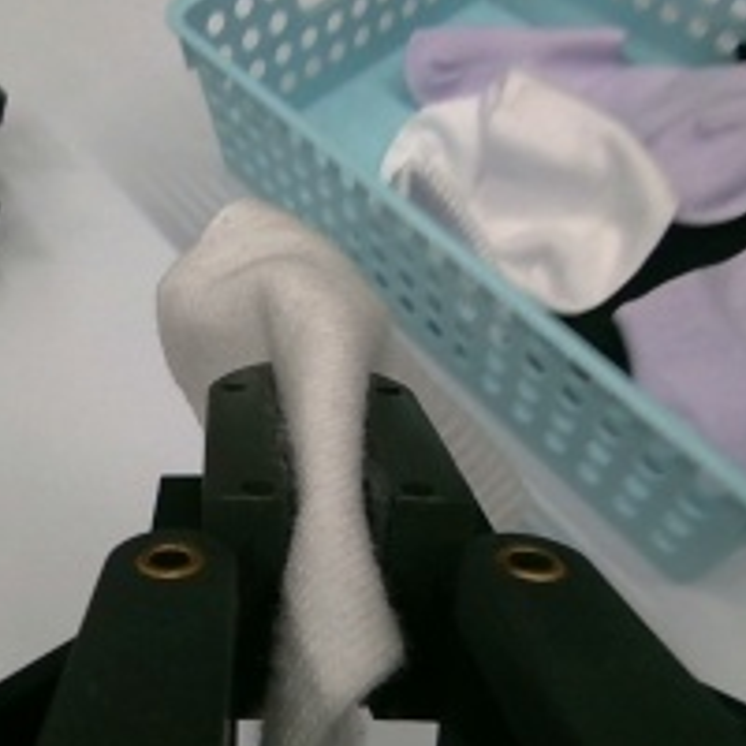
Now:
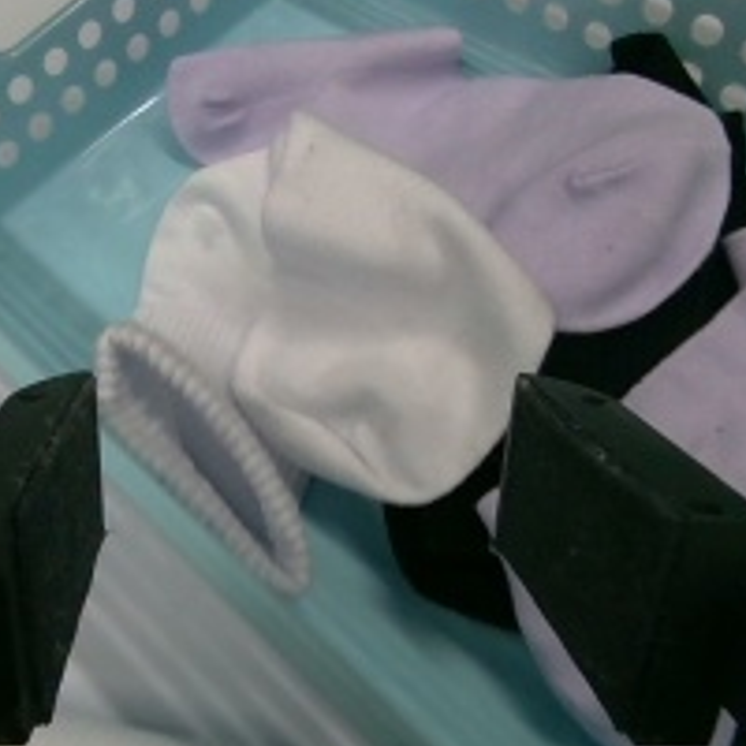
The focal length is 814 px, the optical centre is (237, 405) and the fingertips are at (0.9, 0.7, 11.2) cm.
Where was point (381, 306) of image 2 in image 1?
[557, 195]
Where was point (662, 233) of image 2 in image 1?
out of view
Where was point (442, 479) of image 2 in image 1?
[591, 298]
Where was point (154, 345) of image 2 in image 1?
[435, 176]
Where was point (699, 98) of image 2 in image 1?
out of view
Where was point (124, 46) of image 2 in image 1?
[378, 19]
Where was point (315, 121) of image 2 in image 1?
[524, 74]
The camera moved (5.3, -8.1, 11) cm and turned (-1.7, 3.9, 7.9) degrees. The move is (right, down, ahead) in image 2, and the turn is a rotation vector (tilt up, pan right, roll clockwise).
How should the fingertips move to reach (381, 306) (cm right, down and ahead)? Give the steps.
Same point in image 1: (557, 195)
Lens distortion: small
Corrected for the turn = (557, 195) rotated by (1.7, -3.9, -7.9) degrees = (465, 136)
Disparity in y = 136 − 306 = -170 px
Pixels from centre = 136 − 405 = -269 px
Depth = (focal length × move down − pixels from centre × move ahead) / disparity = (814 × (-8.1) − (-269) × 11) / (-170) = (-6593.4 − (-2959)) / (-170) = -3634.4 / (-170) = 21.4 cm
Right of the camera = (x − centre x) × depth / focal length = (381 − 237) × 21.4 / 814 = 3.8 cm
Down from the camera = (y − centre y) × depth / focal length = (306 − 405) × 21.4 / 814 = -2.6 cm
Offset = (right, down, depth) − fingertips = (3.8, -2.6, 21.4) − (0.9, 0.7, 11.2) = (2.9, -3.3, 10.2) cm
Between the fingers? no
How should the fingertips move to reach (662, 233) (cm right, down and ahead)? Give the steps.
Same point in image 1: out of view, so can't triangulate
Depth ≈ 19.6 cm
Right of the camera = (x − centre x) × depth / focal length = (662 − 237) × 19.6 / 814 = 10.2 cm
Down from the camera = (y − centre y) × depth / focal length = (233 − 405) × 19.6 / 814 = -4.1 cm
Offset = (right, down, depth) − fingertips = (10.2, -4.1, 19.6) − (0.9, 0.7, 11.2) = (9.3, -4.8, 8.4) cm
Between the fingers? no
